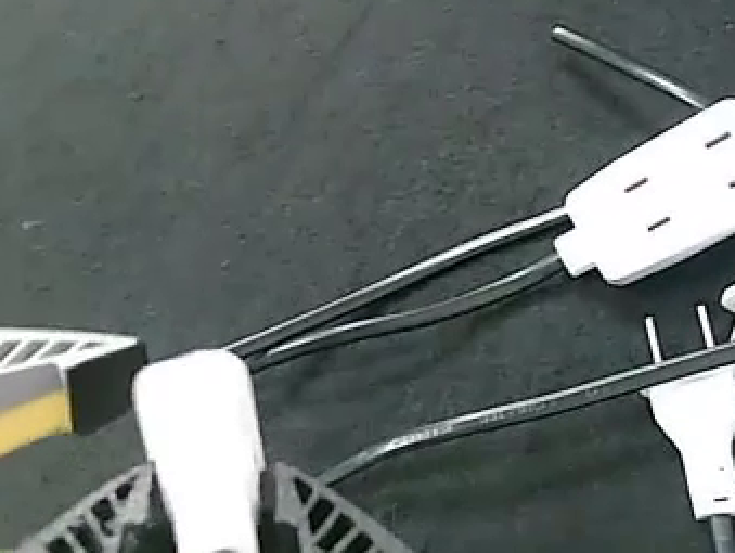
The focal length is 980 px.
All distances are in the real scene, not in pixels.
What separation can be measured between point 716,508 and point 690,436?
18 millimetres

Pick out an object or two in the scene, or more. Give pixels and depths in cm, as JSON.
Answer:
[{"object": "white two-prong plug", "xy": [198, 443], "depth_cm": 12.2}, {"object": "loose plug", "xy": [707, 443], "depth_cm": 24.5}]

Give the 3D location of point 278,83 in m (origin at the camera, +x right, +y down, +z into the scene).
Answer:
(-0.033, -0.071, 0.370)

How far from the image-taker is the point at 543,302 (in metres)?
0.28

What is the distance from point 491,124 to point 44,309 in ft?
0.56

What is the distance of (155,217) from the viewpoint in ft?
1.17

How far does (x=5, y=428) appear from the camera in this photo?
0.16 metres

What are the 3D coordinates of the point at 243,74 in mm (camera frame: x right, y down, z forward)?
(-47, -77, 380)

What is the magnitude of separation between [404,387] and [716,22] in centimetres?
14.5

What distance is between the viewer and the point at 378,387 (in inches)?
11.31

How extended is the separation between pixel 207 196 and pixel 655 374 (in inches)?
6.75

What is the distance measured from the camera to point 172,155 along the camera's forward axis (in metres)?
0.37

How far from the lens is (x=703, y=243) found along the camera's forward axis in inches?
10.49

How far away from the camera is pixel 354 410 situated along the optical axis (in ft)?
0.94

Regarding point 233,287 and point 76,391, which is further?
point 233,287

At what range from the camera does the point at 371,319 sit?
297 mm

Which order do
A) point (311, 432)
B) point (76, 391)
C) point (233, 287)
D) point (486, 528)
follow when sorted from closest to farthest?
point (76, 391) < point (486, 528) < point (311, 432) < point (233, 287)

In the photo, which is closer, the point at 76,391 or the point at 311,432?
the point at 76,391
